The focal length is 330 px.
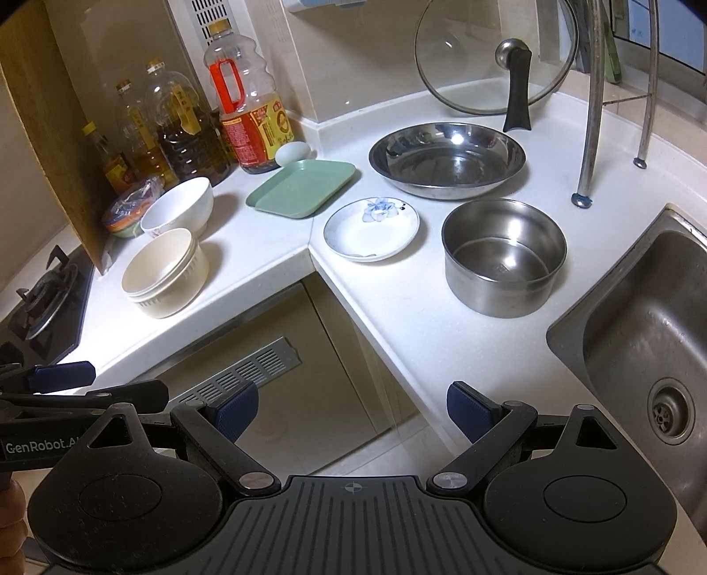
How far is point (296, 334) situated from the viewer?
0.50 metres

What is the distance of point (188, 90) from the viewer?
0.46 m

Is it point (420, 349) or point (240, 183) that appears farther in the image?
point (240, 183)

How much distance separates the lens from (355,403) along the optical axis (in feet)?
2.42

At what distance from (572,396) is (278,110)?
566mm

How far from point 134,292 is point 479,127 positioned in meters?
0.53

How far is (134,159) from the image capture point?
570mm

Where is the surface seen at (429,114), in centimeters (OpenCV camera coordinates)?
(15.7, -37.5, 54.4)

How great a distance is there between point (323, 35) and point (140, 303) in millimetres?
469

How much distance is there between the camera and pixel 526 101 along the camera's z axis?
42.3cm

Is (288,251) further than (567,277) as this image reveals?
Yes

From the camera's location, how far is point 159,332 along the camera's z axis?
1.159 ft

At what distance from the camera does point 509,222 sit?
0.29m

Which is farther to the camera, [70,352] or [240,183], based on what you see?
[240,183]

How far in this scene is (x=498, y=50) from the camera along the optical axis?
1.197 ft

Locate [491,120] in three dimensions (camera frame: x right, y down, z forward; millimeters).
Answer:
(276, -362, 517)

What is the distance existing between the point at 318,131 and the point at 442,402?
1.503 ft

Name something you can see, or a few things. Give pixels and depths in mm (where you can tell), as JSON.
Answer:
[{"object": "small white flowered dish", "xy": [372, 228], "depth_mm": 372}, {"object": "wide steel dish", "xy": [446, 159], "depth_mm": 421}, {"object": "stove", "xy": [45, 304]}, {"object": "white bowl", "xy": [177, 208]}, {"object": "steel bowl", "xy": [503, 257], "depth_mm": 304}, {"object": "sink", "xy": [654, 354]}]
